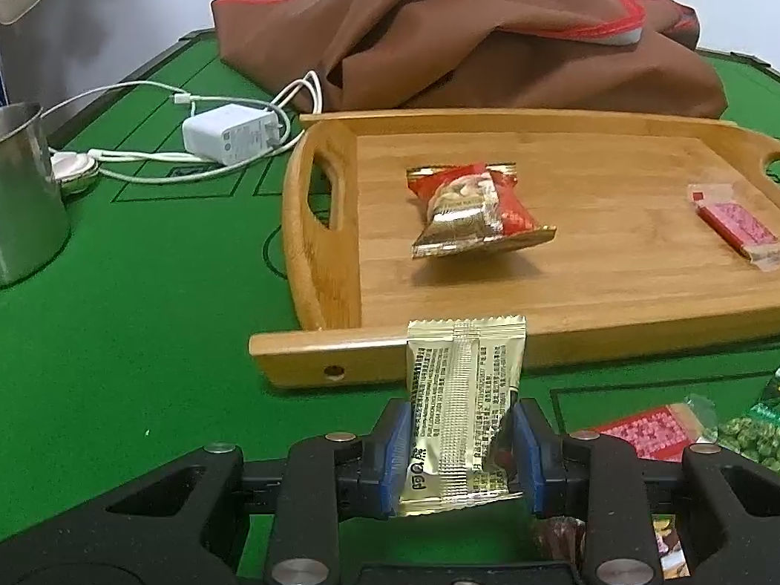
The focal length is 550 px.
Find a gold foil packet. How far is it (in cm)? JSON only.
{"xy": [461, 404], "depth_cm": 15.2}
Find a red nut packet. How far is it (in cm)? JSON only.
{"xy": [476, 211], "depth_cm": 25.0}
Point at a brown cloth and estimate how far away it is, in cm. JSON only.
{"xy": [469, 32], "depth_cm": 37.5}
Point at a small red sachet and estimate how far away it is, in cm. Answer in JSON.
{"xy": [740, 225], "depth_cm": 31.9}
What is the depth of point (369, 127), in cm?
40.4
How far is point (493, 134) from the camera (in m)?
0.418
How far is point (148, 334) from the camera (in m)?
0.236
